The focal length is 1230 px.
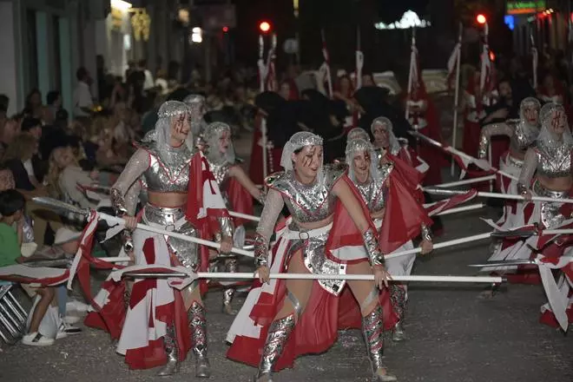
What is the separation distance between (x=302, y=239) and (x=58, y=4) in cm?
1595

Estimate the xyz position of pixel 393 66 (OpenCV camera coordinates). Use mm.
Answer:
(3330, -3869, 38281)

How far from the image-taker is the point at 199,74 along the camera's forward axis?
33562 millimetres

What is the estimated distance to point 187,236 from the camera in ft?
27.3

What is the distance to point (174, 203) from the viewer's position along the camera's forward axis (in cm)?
853

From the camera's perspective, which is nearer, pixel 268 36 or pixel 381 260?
pixel 381 260

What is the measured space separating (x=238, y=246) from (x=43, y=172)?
2984 millimetres

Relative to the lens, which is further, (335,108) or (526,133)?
(335,108)

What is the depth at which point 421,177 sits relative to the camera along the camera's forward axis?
11.2 meters

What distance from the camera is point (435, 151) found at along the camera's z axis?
19219mm

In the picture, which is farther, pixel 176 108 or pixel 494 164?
pixel 494 164

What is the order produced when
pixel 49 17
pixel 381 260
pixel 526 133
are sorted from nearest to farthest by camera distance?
pixel 381 260 < pixel 526 133 < pixel 49 17

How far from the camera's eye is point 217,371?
8531 mm

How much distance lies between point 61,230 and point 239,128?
22514mm

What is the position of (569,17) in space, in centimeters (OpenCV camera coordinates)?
(621, -381, 2711)

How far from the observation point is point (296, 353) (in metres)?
8.27

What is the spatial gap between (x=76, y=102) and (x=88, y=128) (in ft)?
18.2

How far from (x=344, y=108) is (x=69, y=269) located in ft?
24.1

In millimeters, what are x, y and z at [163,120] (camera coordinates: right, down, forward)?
(-844, -486, 8469)

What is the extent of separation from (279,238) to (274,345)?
0.83 m

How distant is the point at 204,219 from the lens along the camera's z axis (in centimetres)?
858

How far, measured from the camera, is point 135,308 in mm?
8422

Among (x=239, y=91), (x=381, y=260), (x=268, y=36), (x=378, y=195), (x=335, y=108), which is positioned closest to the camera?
(x=381, y=260)
